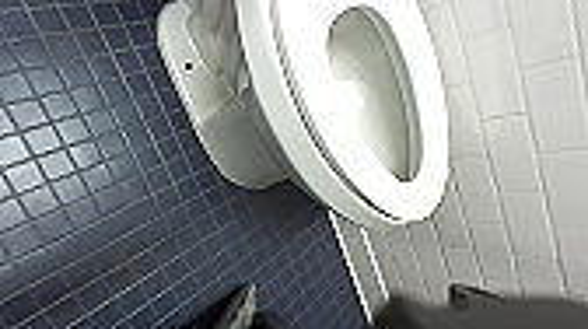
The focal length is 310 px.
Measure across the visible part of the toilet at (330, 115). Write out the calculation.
Actual size ~ 56.5 cm
Opposite edges: (190, 115), (446, 115)
Apparent size = 446 - 190 = 256 px
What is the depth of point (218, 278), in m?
0.788
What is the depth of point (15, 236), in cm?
55.8
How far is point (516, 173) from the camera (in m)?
0.595
